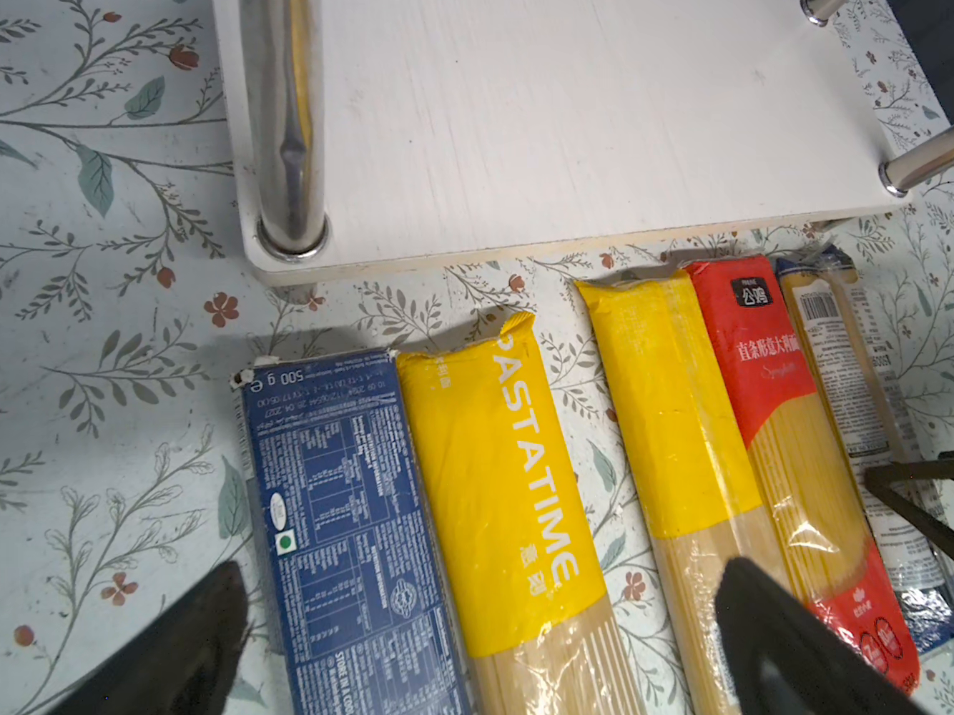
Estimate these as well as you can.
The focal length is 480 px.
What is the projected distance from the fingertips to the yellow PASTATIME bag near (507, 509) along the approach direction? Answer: 117 millimeters forward.
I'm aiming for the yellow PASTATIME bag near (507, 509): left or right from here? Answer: Pretty sure it's right.
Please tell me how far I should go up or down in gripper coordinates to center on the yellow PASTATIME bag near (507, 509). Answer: You'd move 108 millimeters down.
